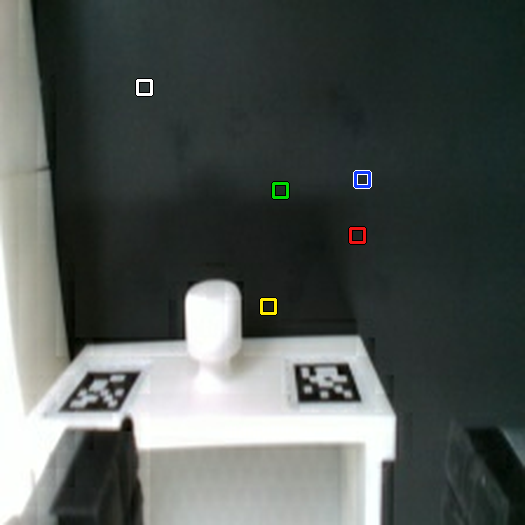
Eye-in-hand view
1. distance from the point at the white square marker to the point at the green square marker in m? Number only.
0.056
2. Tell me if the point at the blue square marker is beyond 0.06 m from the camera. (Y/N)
Y
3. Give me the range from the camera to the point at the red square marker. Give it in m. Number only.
0.146
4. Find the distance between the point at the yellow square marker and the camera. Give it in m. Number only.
0.150
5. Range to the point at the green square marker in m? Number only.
0.144
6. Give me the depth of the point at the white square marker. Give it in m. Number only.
0.140
